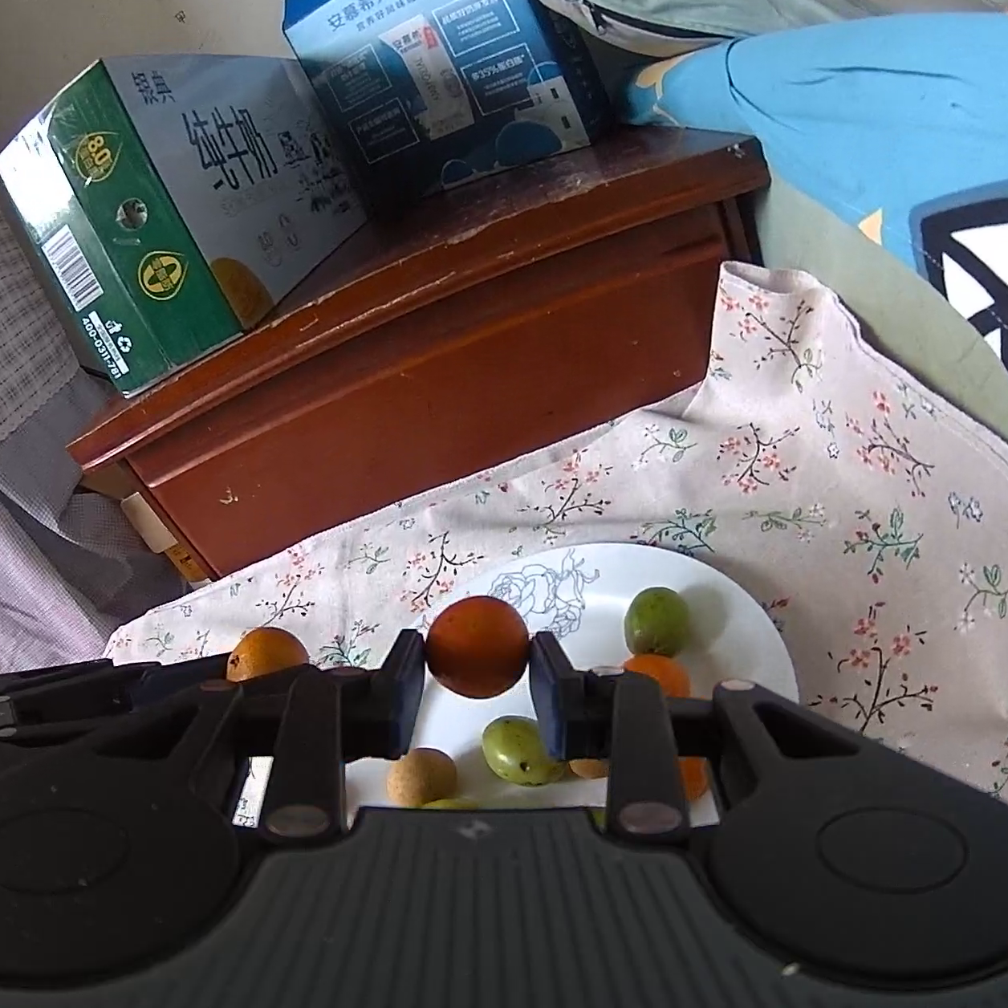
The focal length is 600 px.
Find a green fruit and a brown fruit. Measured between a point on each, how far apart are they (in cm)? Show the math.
Green fruit: pixel (514, 752), depth ~ 22.2 cm
Brown fruit: pixel (478, 644), depth ~ 13.6 cm
Gap in the image plane ~ 6.7 cm
Depth gap = 22.2 - 13.6 = 8.6 cm
Total distance = sqrt(gap in the image plane**2 + depth gap**2) = sqrt(6.7**2 + 8.6**2) = 10.9 cm
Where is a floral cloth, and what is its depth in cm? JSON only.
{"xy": [942, 600], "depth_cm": 20.2}
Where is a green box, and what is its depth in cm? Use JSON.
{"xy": [175, 191], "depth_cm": 27.7}
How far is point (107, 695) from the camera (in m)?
0.184
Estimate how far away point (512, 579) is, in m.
0.319
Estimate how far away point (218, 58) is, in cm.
33.2
